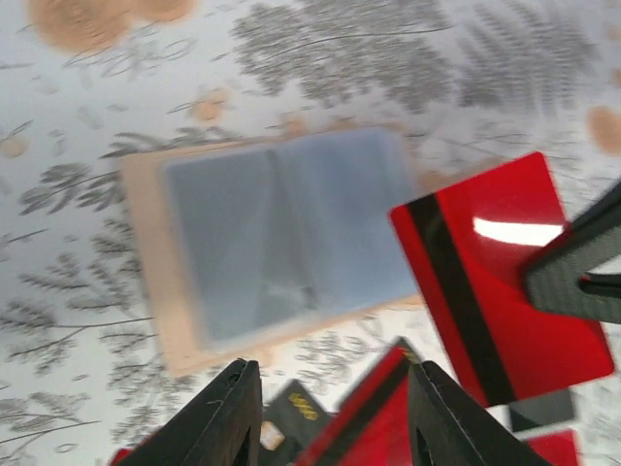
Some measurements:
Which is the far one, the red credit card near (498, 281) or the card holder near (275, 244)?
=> the card holder
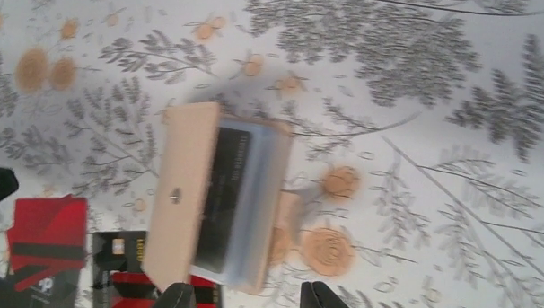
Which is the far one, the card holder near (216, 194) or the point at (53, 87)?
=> the point at (53, 87)
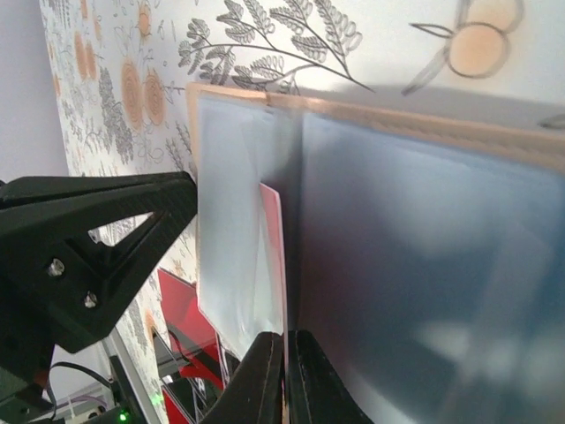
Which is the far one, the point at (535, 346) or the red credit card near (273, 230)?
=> the red credit card near (273, 230)
